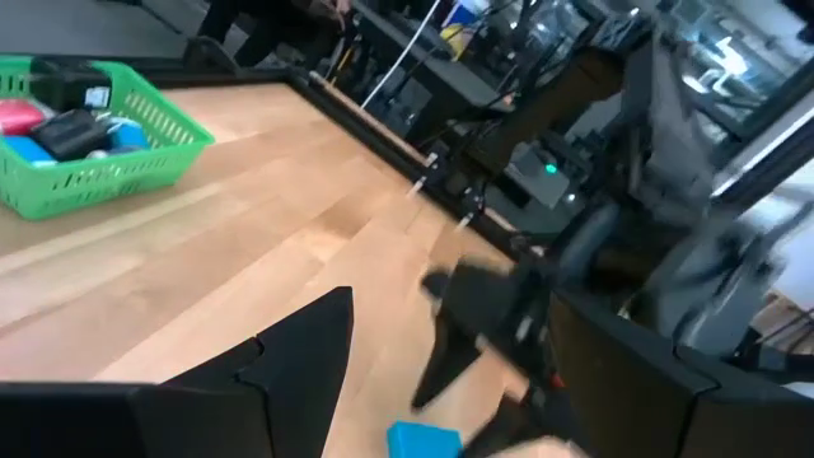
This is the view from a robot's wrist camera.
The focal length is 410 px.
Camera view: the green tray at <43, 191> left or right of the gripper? left
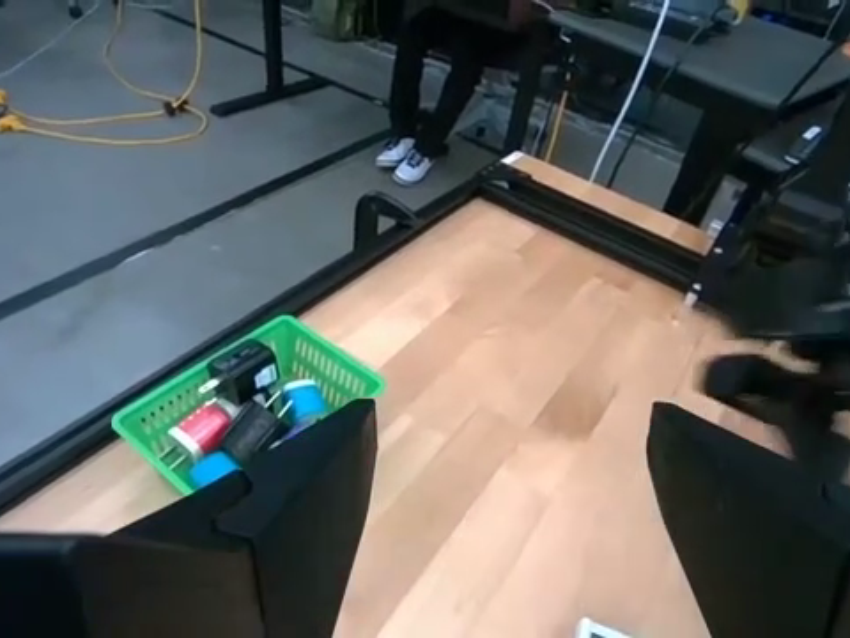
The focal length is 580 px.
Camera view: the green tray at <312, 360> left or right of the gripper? left
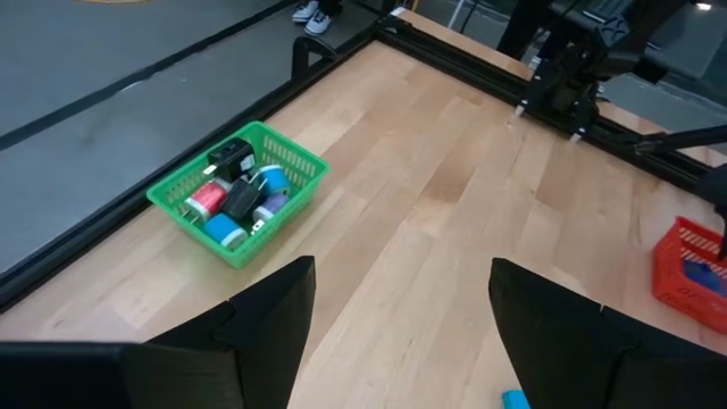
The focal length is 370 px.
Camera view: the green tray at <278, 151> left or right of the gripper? left
